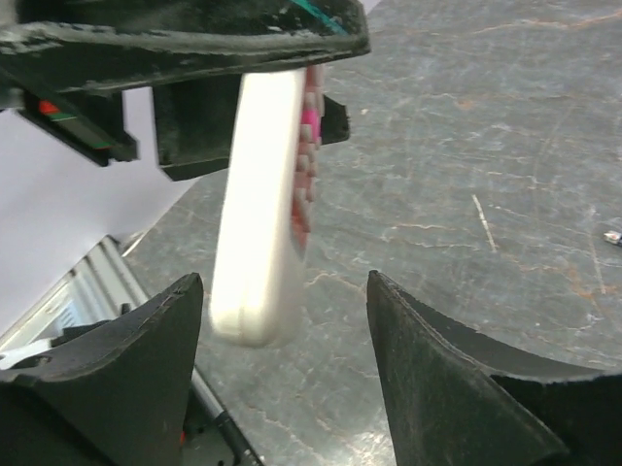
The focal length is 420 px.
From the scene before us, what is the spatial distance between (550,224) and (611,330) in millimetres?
104

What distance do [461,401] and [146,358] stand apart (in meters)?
0.06

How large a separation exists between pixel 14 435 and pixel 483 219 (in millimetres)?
431

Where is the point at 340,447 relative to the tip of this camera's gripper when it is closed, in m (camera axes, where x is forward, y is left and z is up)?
(0.215, -0.035, -0.168)

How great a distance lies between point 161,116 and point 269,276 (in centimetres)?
10.1

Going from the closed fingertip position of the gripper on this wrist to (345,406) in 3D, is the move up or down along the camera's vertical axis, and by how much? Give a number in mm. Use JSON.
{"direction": "down", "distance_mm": 139}

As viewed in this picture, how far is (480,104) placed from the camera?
1.649 ft

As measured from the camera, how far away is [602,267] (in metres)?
0.36

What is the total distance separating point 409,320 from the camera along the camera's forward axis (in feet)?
0.33

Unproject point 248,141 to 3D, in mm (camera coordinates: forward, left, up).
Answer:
(105, 16, 23)

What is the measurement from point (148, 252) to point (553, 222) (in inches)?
19.32

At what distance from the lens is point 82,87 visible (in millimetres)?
101

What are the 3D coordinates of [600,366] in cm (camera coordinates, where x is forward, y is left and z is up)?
(33.0, -22.0, -10.2)

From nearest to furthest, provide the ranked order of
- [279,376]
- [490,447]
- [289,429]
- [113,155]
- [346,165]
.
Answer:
1. [490,447]
2. [113,155]
3. [289,429]
4. [279,376]
5. [346,165]

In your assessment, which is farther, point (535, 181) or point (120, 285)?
point (120, 285)

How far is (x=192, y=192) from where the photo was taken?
612 millimetres

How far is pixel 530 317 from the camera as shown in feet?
1.20

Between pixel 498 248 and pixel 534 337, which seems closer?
pixel 534 337

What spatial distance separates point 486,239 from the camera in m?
0.41

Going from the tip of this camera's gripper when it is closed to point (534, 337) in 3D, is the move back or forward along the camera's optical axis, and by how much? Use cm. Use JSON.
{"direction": "forward", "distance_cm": 20.7}

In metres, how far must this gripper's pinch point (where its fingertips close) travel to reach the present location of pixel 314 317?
0.30

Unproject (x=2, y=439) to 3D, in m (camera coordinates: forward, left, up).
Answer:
(0.049, 0.038, -0.025)

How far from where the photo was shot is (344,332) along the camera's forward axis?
0.42 m

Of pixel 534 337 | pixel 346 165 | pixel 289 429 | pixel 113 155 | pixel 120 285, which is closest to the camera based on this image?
pixel 113 155

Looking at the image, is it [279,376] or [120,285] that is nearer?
[279,376]

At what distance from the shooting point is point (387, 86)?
575 mm

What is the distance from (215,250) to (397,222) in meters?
0.23
